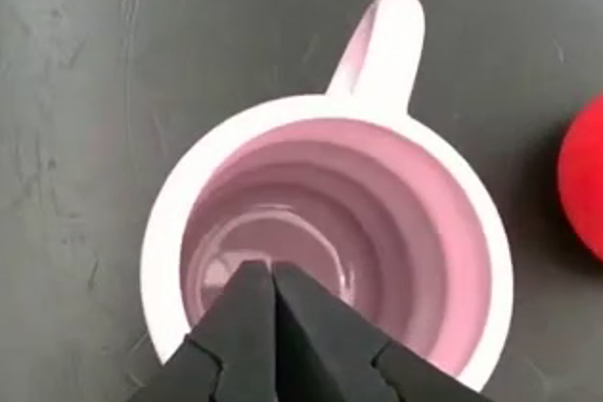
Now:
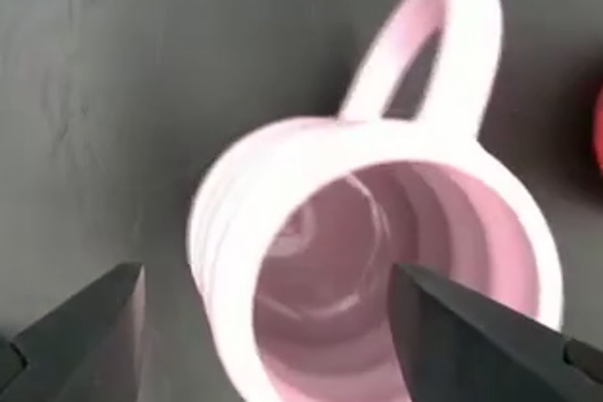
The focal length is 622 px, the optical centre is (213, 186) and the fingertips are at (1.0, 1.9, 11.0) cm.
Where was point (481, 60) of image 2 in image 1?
[405, 49]
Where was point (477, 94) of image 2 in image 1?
[406, 80]
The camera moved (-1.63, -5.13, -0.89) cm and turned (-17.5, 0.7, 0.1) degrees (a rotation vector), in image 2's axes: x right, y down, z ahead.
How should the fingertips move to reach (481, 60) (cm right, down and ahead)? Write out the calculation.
Match in image 1: (405, 49)
Lens distortion: small
With the camera's turn undone = (405, 49) rotated by (17.5, -0.7, -0.1) degrees = (420, -171)
Shift in y = -171 - 60 = -231 px
Pixels from centre = -171 - 186 = -357 px
Depth = (focal length * move down - pixels from centre * move ahead) / shift = (622 * (-5.13) - (-357) * (-0.89)) / (-231) = (-3190.86 - 317.73) / (-231) = -3508.59 / (-231) = 15.2 cm
Right of the camera = (x - centre x) * depth / focal length = (481 - 213) * 15.2 / 622 = 6.5 cm
Down from the camera = (y - centre y) * depth / focal length = (60 - 186) * 15.2 / 622 = -3.1 cm
Offset = (right, down, depth) - fingertips = (6.5, -3.1, 15.2) - (1.0, 1.9, 11.0) = (5.5, -5.0, 4.2) cm
Between the fingers? no
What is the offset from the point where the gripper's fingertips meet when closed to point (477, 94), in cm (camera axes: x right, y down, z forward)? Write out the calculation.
Match in image 1: (406, 80)
Lens distortion: small
With the camera's turn undone = (406, 80) rotated by (17.5, -0.7, -0.1) degrees = (418, -133)
Shift in y = -133 - 94 = -227 px
Pixels from centre = -133 - 186 = -319 px
Depth = (focal length * move down - pixels from centre * move ahead) / shift = (622 * (-5.13) - (-319) * (-0.89)) / (-227) = (-3190.86 - 283.91) / (-227) = -3474.77 / (-227) = 15.3 cm
Right of the camera = (x - centre x) * depth / focal length = (477 - 213) * 15.3 / 622 = 6.5 cm
Down from the camera = (y - centre y) * depth / focal length = (94 - 186) * 15.3 / 622 = -2.3 cm
Offset = (right, down, depth) - fingertips = (6.5, -2.3, 15.3) - (1.0, 1.9, 11.0) = (5.5, -4.2, 4.3) cm
Between the fingers? no
